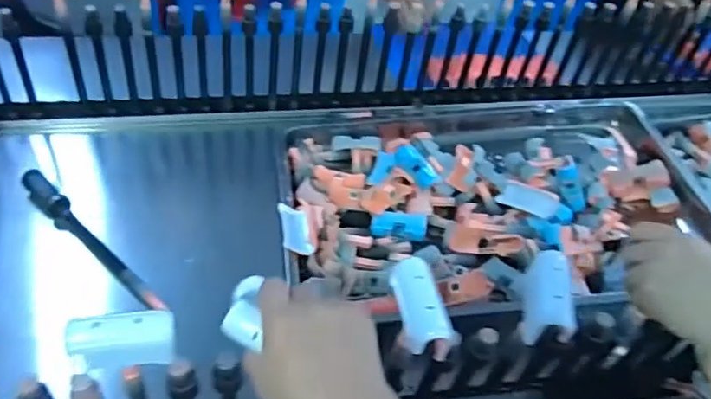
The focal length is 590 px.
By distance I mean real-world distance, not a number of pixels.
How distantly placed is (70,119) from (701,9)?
1096mm

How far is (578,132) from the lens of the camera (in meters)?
0.97

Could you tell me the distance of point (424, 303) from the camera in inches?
17.72

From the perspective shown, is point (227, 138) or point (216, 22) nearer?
point (216, 22)

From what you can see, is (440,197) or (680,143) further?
(680,143)

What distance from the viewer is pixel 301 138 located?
0.92 metres

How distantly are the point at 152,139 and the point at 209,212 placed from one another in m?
0.17

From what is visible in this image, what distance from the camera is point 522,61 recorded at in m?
1.08

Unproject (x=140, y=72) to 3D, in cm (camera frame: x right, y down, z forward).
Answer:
(-34.0, -20.0, 91.7)

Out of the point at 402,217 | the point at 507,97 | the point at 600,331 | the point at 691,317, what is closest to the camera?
the point at 691,317

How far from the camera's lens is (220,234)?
1.11 metres

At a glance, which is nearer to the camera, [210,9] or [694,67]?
[210,9]

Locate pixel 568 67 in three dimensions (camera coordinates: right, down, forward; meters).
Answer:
(0.387, -0.240, 1.121)

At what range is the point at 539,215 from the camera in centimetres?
81.9

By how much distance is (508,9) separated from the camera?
99.6 cm

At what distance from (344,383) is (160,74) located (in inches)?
28.09

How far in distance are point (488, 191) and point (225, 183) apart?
0.48 m

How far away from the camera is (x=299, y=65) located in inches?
38.53

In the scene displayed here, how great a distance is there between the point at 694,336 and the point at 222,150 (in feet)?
2.62

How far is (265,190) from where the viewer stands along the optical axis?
1.11 m

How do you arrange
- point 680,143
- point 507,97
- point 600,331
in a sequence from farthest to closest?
point 507,97 → point 680,143 → point 600,331

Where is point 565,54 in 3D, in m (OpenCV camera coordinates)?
(0.371, -0.259, 1.093)

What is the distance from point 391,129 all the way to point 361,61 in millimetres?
126
